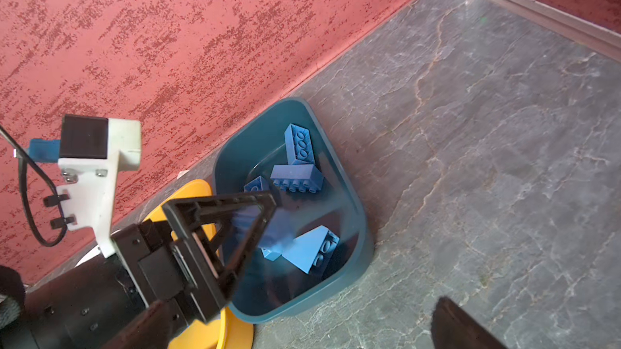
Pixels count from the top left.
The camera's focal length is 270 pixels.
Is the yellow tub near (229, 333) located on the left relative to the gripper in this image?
Yes.
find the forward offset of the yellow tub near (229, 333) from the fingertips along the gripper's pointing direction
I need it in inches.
Counting only the direction the gripper points, the yellow tub near (229, 333) is ahead of the jaw tips by 4.0in.
